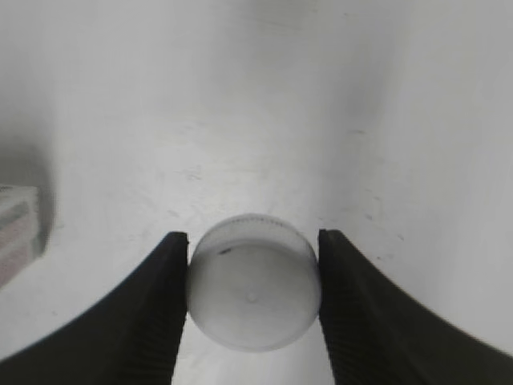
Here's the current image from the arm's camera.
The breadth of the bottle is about 3.7 cm.
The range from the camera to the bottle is 10.4 cm.
